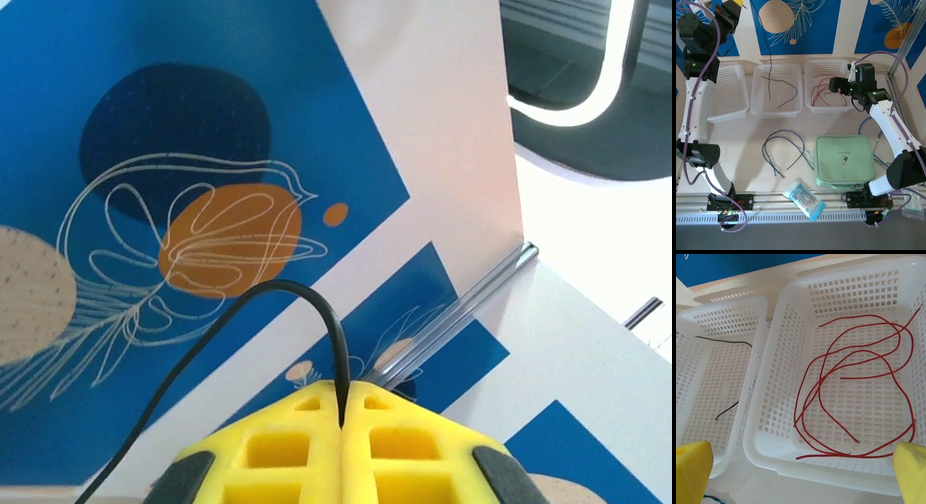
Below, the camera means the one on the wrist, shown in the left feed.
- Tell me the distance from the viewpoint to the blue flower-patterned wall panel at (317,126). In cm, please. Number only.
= 41.6
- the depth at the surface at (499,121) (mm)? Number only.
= 576
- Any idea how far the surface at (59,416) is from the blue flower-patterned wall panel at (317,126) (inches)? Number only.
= 17.2
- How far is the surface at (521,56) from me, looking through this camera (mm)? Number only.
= 2592
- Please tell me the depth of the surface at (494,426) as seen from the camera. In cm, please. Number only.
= 77.2
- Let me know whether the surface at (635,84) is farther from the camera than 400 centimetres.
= no
